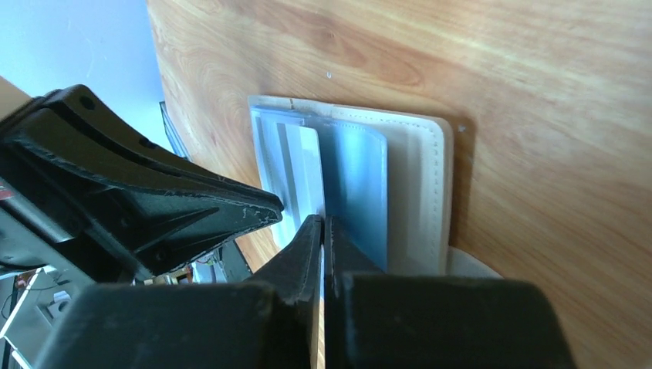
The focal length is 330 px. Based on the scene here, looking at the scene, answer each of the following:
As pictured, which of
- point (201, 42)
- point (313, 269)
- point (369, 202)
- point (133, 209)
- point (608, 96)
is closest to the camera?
point (608, 96)

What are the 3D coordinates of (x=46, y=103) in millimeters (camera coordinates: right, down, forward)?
(-127, -37, 147)

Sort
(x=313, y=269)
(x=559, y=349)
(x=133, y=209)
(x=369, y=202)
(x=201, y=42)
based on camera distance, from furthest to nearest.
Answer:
(x=201, y=42) > (x=133, y=209) > (x=369, y=202) > (x=313, y=269) > (x=559, y=349)

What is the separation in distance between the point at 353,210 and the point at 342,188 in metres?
0.010

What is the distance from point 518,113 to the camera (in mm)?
79

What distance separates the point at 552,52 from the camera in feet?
0.228

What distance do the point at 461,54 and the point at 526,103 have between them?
0.022 m

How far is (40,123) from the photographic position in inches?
5.25

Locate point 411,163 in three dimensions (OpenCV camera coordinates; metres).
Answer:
(0.028, -0.007, 0.108)

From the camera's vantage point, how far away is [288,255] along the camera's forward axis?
3.76 inches

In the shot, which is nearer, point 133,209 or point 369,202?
point 369,202

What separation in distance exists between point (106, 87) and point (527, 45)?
738mm

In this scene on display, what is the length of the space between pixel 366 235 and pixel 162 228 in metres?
0.113

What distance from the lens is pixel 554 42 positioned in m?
0.069

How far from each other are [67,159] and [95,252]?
0.186 feet

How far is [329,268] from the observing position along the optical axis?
0.087 m

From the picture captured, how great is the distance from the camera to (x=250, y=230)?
0.633 ft

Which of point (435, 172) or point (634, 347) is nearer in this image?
point (634, 347)

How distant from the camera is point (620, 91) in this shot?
0.062 meters

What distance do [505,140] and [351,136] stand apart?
5.9 cm

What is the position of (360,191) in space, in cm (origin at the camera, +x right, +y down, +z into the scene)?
(1.4, 0.3, 13.2)

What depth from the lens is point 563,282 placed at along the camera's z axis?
80mm

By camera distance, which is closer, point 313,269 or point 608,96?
point 608,96
